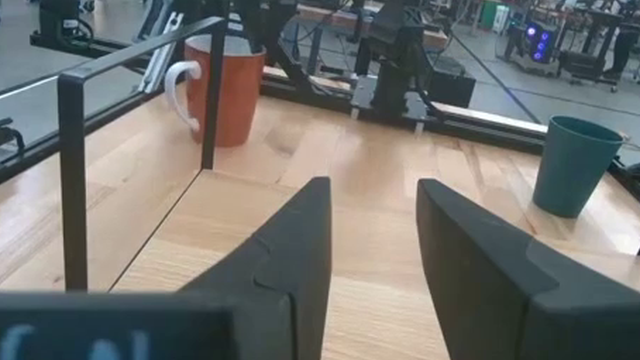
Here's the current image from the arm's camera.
The orange-brown mug, when compared with the dark green cup in the photo, sits on the left.
Considering only the image's vertical axis, the way the orange-brown mug lies from the dark green cup is up.
